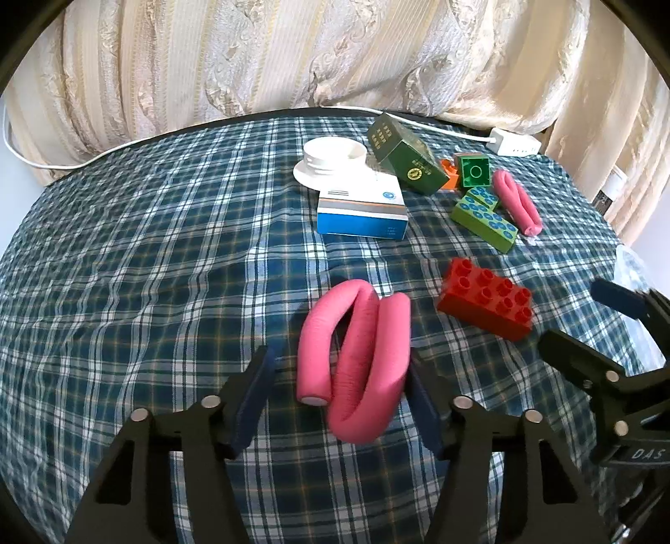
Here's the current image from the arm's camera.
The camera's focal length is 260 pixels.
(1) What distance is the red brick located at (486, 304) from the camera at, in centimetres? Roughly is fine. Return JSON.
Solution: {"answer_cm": 13}
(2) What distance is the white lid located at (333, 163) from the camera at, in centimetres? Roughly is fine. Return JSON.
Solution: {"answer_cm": 17}
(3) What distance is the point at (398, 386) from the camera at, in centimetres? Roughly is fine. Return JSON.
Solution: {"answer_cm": 9}
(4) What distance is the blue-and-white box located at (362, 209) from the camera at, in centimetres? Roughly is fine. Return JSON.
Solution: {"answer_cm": 17}
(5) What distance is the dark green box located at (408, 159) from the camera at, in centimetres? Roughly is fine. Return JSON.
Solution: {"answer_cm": 19}
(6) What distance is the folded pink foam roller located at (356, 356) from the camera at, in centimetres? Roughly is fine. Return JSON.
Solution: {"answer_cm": 11}
